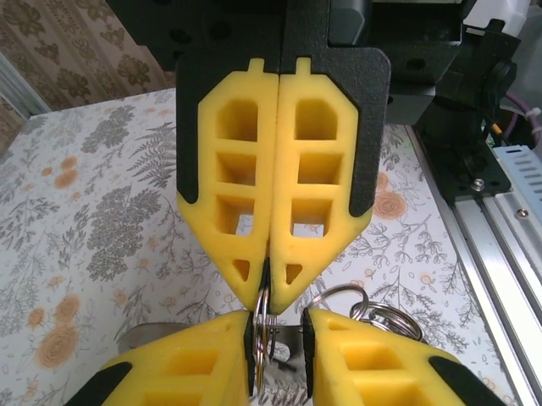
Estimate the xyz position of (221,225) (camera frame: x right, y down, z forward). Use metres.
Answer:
(-0.015, 0.006, 0.093)

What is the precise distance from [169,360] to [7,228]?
0.567 metres

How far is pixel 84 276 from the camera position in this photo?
1.335 ft

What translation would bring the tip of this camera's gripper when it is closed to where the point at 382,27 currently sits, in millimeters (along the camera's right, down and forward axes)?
(31, -88, 6)

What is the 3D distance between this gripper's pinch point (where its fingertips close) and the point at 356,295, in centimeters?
25.3

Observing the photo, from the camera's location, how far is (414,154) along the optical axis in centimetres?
42.4

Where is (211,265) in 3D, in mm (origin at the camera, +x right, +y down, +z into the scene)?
(-72, 71, 382)

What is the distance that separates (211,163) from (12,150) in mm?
723

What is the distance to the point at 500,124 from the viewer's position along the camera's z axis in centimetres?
43.0

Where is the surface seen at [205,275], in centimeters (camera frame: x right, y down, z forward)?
(-7.8, 8.2, 37.5)

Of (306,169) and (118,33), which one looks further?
(118,33)

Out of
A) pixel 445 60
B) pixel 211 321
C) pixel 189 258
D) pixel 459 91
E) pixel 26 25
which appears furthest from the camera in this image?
pixel 26 25

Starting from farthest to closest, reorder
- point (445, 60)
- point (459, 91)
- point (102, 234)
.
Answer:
point (102, 234)
point (459, 91)
point (445, 60)

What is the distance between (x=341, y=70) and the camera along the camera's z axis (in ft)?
0.260

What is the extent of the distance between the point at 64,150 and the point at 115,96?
201 millimetres

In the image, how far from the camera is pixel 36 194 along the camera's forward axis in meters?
0.525

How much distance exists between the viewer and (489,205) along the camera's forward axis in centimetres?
36.0

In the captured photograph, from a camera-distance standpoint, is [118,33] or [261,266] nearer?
[261,266]

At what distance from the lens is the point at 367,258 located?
350 millimetres

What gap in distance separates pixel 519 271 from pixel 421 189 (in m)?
0.128

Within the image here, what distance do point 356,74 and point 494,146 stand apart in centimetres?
42.2

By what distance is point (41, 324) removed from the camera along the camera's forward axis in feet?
1.237

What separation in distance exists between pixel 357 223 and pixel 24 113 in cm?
86.4

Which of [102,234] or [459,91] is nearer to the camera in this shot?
[459,91]

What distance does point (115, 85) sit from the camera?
2.306ft

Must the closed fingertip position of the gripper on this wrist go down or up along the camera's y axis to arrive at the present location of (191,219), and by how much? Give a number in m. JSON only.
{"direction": "up", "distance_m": 0.030}

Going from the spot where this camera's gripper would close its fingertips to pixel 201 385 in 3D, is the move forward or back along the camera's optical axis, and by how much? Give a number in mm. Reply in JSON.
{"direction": "back", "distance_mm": 35}
